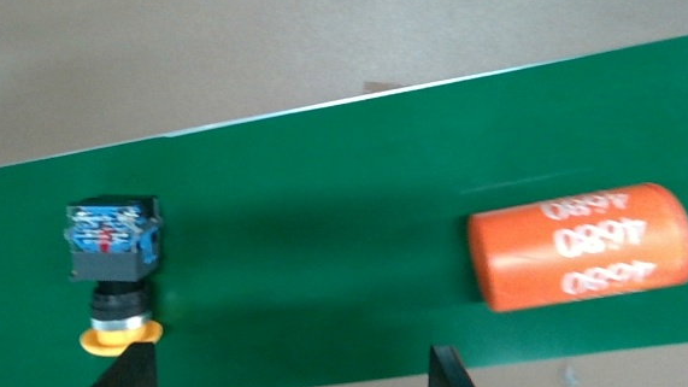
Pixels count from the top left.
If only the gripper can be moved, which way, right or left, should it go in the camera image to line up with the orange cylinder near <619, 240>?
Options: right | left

right

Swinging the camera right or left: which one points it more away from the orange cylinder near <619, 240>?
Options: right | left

left

